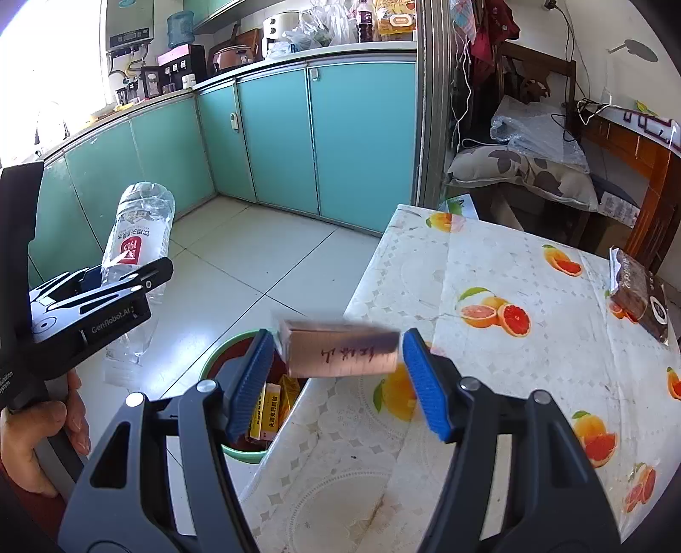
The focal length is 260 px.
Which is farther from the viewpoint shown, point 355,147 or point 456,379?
point 355,147

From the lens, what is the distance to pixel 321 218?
3.894ft

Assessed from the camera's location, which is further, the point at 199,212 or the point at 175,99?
the point at 199,212

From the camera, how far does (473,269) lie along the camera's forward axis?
0.267 meters

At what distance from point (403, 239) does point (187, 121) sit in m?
1.510

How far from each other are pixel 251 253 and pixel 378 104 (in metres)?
0.765

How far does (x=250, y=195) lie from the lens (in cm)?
136.9

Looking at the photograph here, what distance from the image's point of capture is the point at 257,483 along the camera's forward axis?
123 mm

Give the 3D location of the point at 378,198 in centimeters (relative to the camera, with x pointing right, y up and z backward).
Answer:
(14.9, 25.6, -96.4)

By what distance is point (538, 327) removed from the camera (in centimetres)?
19.9

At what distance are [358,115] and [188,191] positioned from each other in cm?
114.5

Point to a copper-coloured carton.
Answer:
[341, 355]

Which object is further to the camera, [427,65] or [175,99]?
[175,99]

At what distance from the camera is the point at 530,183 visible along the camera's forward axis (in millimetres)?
569

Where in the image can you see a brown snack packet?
(639, 294)

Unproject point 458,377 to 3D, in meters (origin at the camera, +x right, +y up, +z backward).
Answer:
(0.041, -0.039, -0.078)

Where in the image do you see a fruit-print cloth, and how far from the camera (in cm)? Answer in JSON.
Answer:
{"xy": [490, 264], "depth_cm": 27.3}

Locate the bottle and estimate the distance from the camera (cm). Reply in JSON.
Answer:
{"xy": [138, 243], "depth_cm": 15.3}

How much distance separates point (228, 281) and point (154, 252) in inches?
32.75

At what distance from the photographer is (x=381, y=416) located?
6.35 inches

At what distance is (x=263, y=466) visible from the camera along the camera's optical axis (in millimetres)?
133
